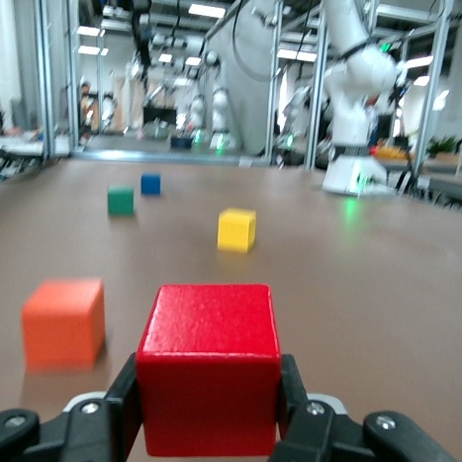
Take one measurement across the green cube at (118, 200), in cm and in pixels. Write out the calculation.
Real size ≈ 4.8 cm
Edges: (108, 200), (133, 200)
Size in the image = 133 − 108 = 25 px
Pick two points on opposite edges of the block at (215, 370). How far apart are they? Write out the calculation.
Real size ≈ 4.7 cm
Edges: (137, 370), (280, 370)
Size in the image = 280 − 137 = 143 px
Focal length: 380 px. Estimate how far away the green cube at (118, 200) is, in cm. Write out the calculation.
Distance from the camera = focal length × real size ÷ size in the image = 380 × 4.8 ÷ 25 = 73.0 cm
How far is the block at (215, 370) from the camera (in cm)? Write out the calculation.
Distance from the camera = focal length × real size ÷ size in the image = 380 × 4.7 ÷ 143 = 12.5 cm
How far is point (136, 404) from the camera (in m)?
0.135
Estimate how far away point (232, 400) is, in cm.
12.9
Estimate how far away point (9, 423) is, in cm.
10.4
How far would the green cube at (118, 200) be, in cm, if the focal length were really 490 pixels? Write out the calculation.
Distance from the camera = focal length × real size ÷ size in the image = 490 × 4.8 ÷ 25 = 94.1 cm
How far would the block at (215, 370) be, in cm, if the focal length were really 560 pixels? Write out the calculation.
Distance from the camera = focal length × real size ÷ size in the image = 560 × 4.7 ÷ 143 = 18.4 cm
